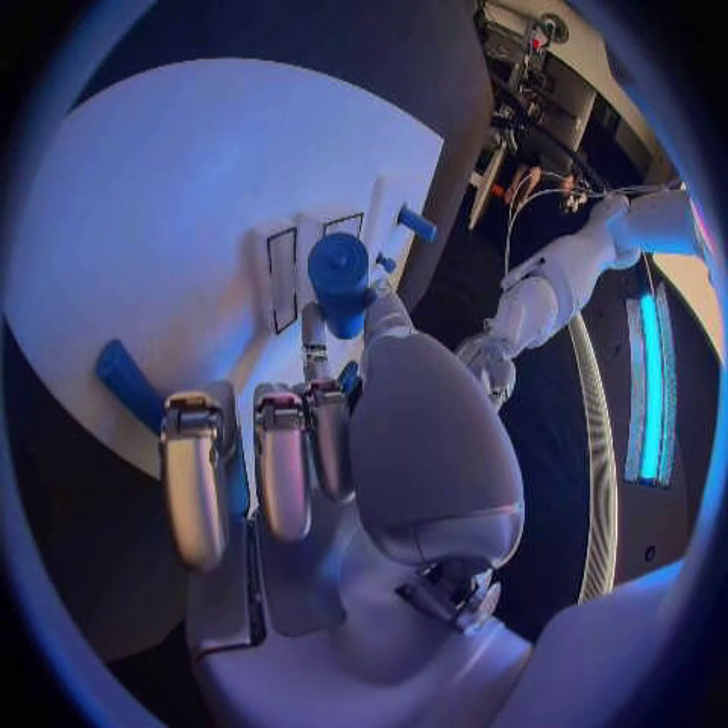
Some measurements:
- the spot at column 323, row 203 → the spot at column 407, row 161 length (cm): 11.9
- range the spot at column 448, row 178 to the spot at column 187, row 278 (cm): 42.0
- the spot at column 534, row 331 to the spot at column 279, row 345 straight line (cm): 33.6
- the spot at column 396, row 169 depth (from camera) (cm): 16.1
